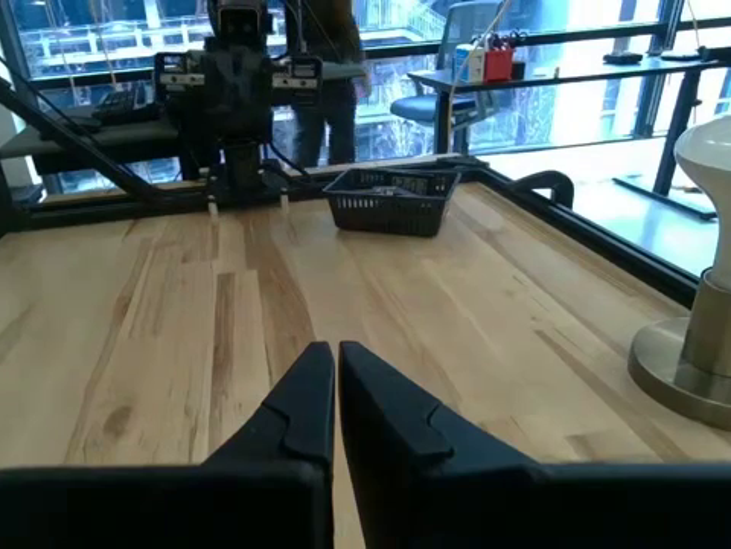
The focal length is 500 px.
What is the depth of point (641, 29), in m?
3.342
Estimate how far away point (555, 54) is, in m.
3.374
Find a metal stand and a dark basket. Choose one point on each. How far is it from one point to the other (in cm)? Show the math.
Metal stand: at (701, 360), depth ≈ 32.4 cm
Dark basket: at (372, 212), depth ≈ 61.0 cm
Difference across the image ≈ 22.0 cm
Depth difference = 61.0 − 32.4 = 28.6 cm
Straight-line distance = √(difference across the image² + depth difference²) = √(22.0² + 28.6²) = 36.1 cm
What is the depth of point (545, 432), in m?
0.311
